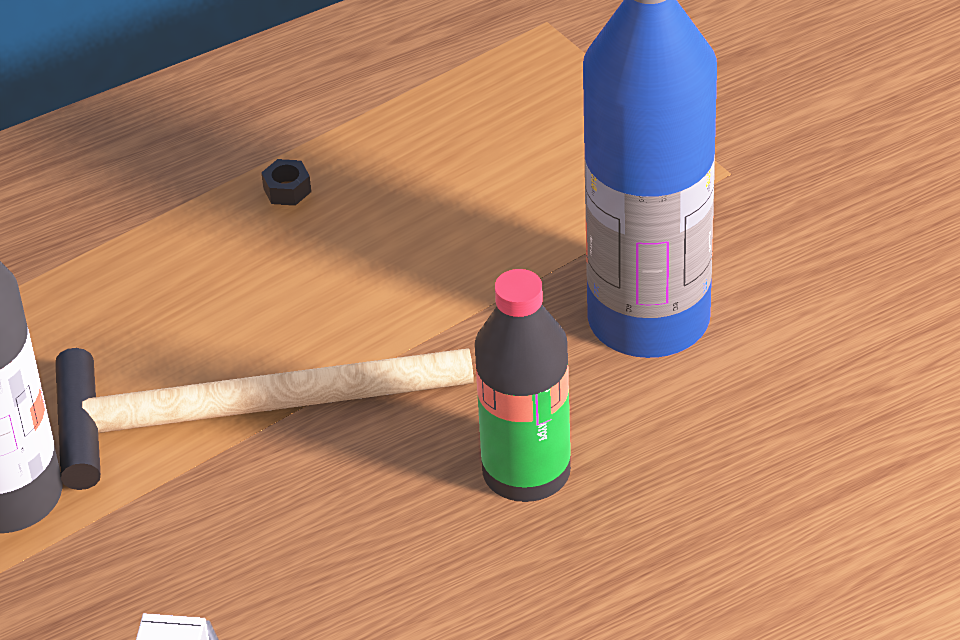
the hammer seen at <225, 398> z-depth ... 190 cm
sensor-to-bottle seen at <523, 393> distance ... 178 cm
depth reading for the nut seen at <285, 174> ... 208 cm
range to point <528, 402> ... 179 cm
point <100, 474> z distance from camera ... 187 cm
